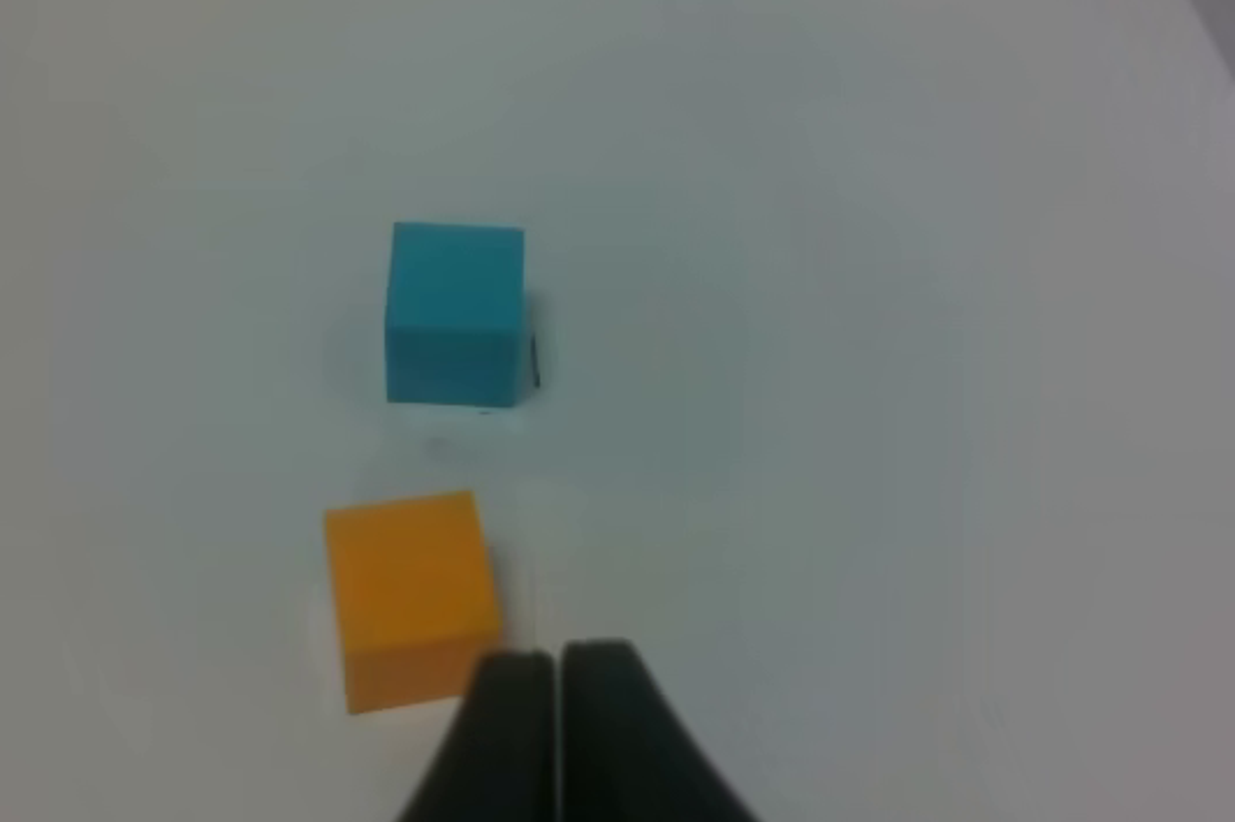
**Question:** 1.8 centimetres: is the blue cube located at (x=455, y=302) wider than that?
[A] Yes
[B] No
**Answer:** [A]

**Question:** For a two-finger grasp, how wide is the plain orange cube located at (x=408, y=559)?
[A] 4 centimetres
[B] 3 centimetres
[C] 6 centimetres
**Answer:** [A]

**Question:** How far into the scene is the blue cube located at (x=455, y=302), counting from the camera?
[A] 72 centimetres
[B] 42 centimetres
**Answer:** [B]

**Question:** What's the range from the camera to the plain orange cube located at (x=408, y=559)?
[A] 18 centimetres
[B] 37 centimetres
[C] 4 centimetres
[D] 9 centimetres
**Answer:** [B]

